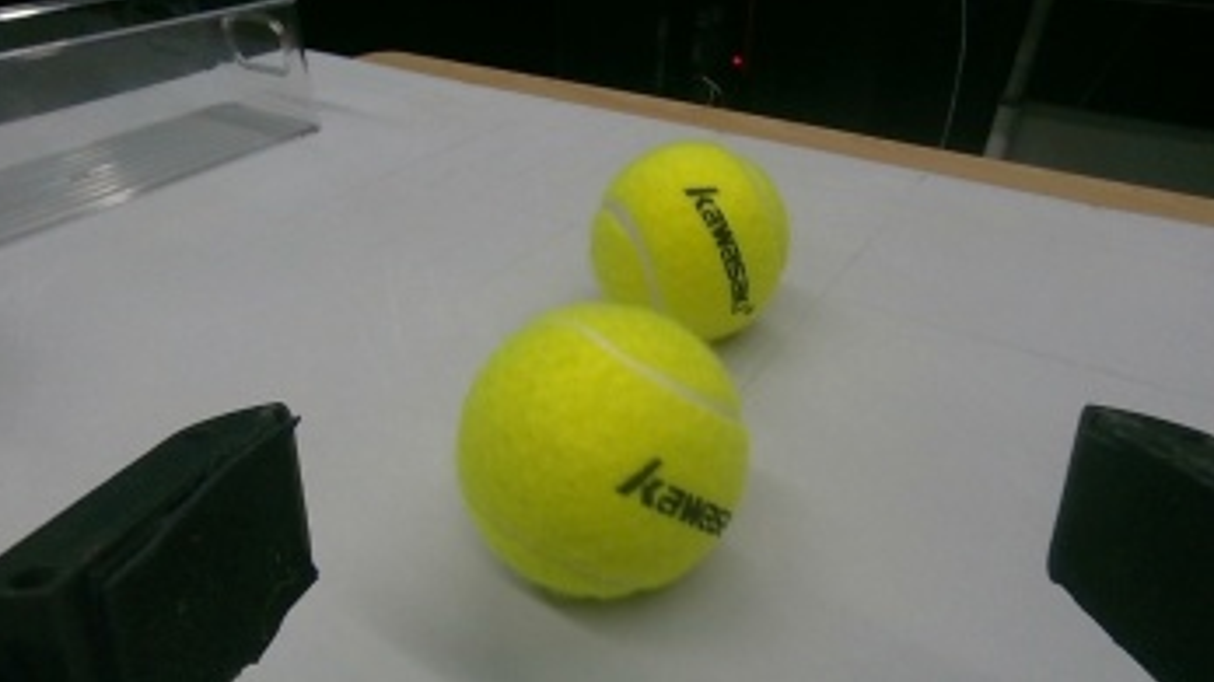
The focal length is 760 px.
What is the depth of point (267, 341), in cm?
27.4
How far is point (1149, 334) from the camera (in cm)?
28.2
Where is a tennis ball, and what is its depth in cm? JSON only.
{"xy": [603, 445], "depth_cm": 14.5}
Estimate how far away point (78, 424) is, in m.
0.236
